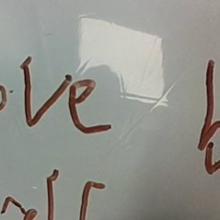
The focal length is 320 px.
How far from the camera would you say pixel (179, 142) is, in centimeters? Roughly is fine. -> 11 cm
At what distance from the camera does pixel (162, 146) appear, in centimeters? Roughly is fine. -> 11 cm
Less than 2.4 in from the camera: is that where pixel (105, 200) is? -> Nope
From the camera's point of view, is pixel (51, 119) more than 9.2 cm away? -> Yep
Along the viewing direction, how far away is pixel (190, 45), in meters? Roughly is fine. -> 0.11 m
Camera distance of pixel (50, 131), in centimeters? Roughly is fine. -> 12 cm
